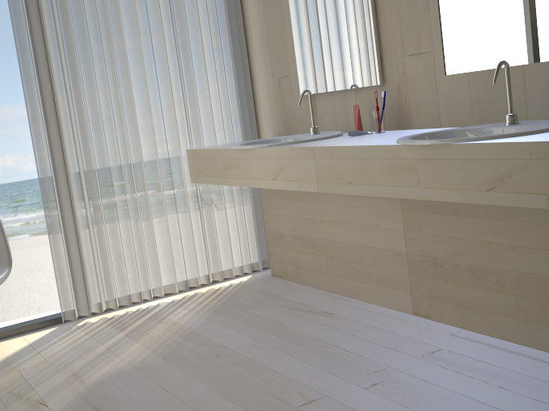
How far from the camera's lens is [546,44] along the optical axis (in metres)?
2.33

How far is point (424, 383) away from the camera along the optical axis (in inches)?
90.8

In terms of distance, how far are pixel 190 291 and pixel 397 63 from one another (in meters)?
1.73

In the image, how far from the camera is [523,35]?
7.90ft

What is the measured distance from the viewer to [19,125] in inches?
516

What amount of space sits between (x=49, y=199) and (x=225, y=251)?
98 centimetres

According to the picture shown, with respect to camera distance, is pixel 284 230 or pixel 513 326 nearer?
pixel 513 326

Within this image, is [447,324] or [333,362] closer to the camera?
[333,362]

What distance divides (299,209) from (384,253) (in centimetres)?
68

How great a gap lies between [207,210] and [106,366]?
1217 millimetres

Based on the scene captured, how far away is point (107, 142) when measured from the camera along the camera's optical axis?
3.66 meters

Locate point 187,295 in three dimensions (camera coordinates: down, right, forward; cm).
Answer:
(48, -46, 389)

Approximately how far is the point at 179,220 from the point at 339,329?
128 centimetres

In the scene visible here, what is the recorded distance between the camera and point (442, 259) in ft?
9.11

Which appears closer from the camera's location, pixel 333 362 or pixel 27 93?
pixel 333 362

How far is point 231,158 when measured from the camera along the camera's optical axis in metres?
3.31

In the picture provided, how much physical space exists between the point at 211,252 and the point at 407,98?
152 cm

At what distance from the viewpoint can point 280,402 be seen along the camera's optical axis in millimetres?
2325

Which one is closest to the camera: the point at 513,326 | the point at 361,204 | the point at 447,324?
the point at 513,326

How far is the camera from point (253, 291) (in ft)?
12.4

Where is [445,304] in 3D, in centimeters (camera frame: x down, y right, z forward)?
(39, 68, 281)

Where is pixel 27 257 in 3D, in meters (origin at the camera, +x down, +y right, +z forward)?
(0.95, -4.47, 13.36)

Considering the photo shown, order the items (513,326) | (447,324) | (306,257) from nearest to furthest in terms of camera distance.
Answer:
(513,326), (447,324), (306,257)
